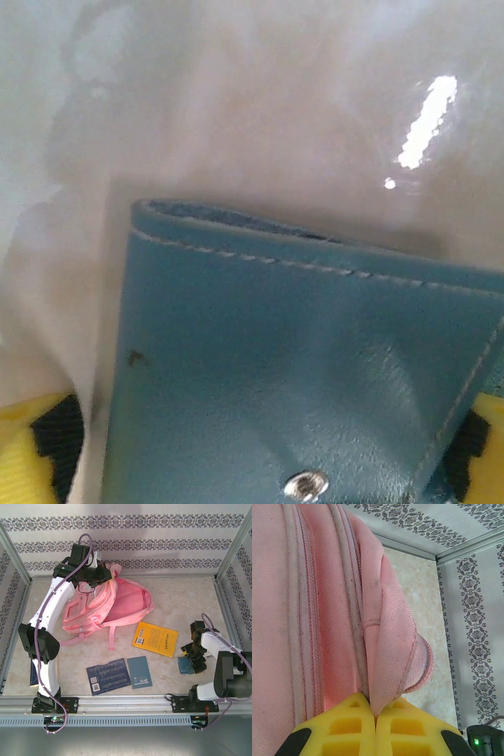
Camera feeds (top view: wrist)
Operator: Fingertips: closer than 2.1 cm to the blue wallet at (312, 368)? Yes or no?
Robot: no
